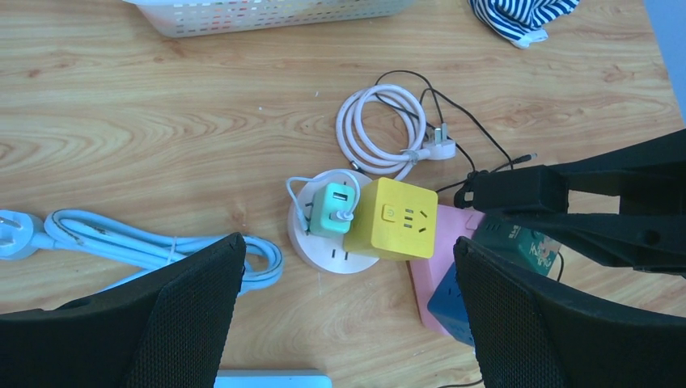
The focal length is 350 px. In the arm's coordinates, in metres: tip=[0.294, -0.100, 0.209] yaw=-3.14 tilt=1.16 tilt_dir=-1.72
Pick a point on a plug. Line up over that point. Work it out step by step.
Plug: at (24, 238)
Where the gripper would land: (283, 265)
Gap right in the picture ≈ -0.189 m
Gap up in the picture ≈ 0.011 m
Picture right, in the arm's axes = (cos(yaw), sin(yaw)) = (cos(-3.14), sin(-3.14)) = (-1.000, -0.002)
Picture up, in the arm's axes = (-sin(yaw), cos(yaw)) = (0.002, -1.000)
Move = gap right × picture right + gap up × picture up = -0.189 × (-1.000, -0.002) + 0.011 × (0.002, -1.000) = (0.189, -0.011) m
Goal = tip + move = (0.294, -0.100) + (0.189, -0.011) = (0.483, -0.111) m
Distance to move = √(0.189² + (-0.011)²) = 0.189 m
Already lined up (within 0.02 m)? 0.189 ≥ 0.02, so no
